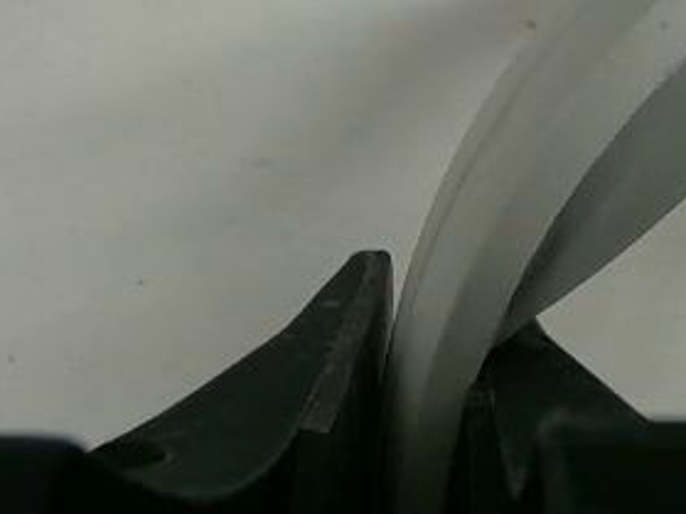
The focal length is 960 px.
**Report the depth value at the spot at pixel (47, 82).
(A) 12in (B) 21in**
(A)

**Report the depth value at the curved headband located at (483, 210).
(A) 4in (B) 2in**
(A)

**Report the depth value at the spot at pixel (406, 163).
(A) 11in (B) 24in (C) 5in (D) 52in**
(A)

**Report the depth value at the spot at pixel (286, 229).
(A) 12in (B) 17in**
(A)

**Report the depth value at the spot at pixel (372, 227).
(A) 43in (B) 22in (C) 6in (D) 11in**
(D)

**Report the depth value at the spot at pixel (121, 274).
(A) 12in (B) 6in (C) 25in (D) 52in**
(A)

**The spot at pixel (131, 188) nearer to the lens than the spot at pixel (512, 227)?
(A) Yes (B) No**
(B)

